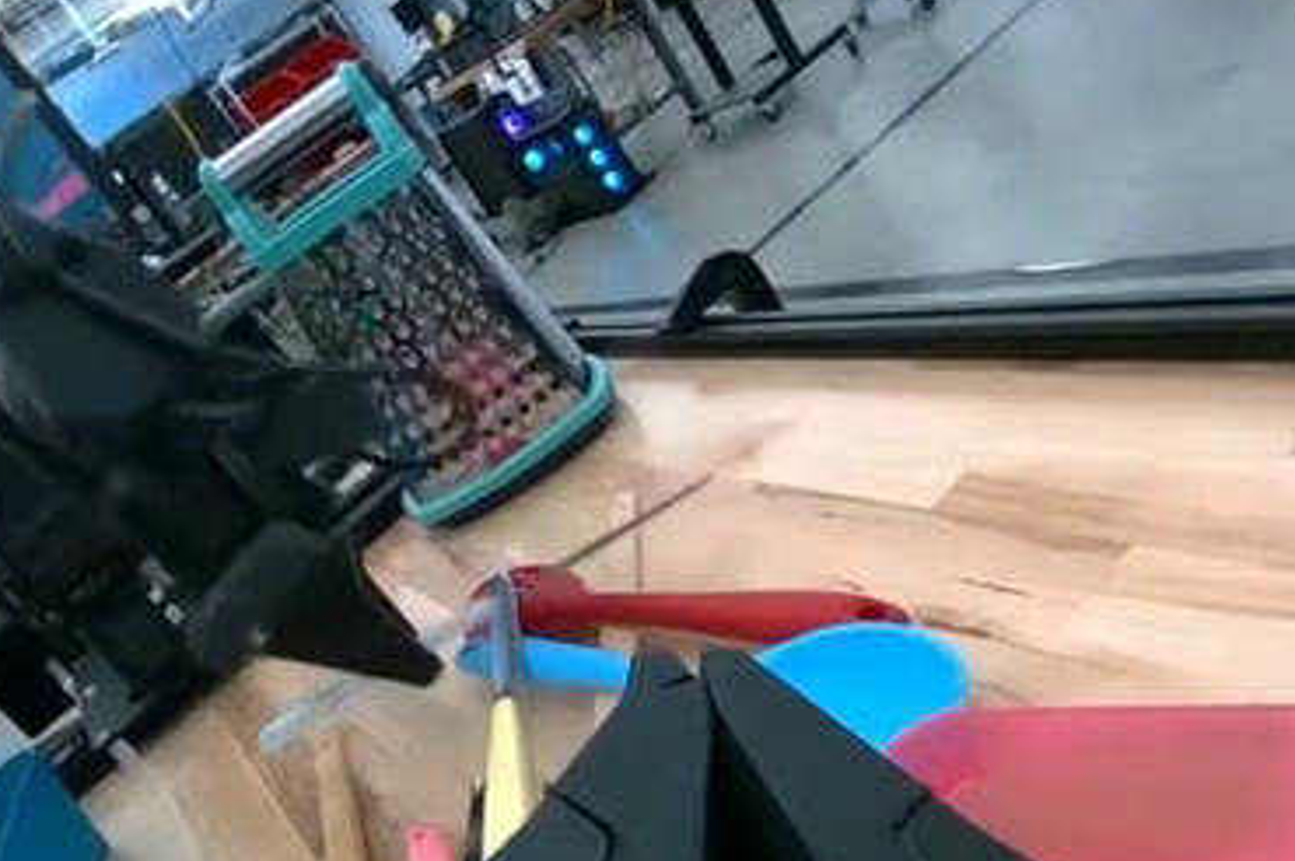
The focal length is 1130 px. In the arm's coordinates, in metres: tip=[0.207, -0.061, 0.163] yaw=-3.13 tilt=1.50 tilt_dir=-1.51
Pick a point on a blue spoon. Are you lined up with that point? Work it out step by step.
Blue spoon: at (880, 673)
Going straight down, the gripper lands: below the picture
Gap right in the picture ≈ -0.010 m
Gap up in the picture ≈ 0.210 m
Picture right, in the arm's axes = (cos(yaw), sin(yaw)) = (cos(-3.13), sin(-3.13)) = (-1.000, -0.012)
Picture up, in the arm's axes = (-sin(yaw), cos(yaw)) = (0.012, -1.000)
Move = gap right × picture right + gap up × picture up = -0.010 × (-1.000, -0.012) + 0.210 × (0.012, -1.000) = (0.013, -0.210) m
New position = tip + move = (0.207, -0.061) + (0.013, -0.210) = (0.220, -0.271) m
Distance to move = √(0.013² + (-0.210)²) = 0.210 m
Lined up (within 0.02 m)? 0.210 ≥ 0.02, so no
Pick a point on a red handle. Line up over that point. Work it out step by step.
Red handle: at (761, 617)
Going straight down, the gripper lands: below the picture
Gap right in the picture ≈ -0.044 m
Gap up in the picture ≈ 0.276 m
Picture right, in the arm's axes = (cos(yaw), sin(yaw)) = (cos(-3.13), sin(-3.13)) = (-1.000, -0.012)
Picture up, in the arm's axes = (-sin(yaw), cos(yaw)) = (0.012, -1.000)
Move = gap right × picture right + gap up × picture up = -0.044 × (-1.000, -0.012) + 0.276 × (0.012, -1.000) = (0.047, -0.275) m
New position = tip + move = (0.207, -0.061) + (0.047, -0.275) = (0.254, -0.336) m
Distance to move = √(0.047² + (-0.275)²) = 0.279 m
Lined up before moving (within 0.02 m)? 0.279 ≥ 0.02, so no
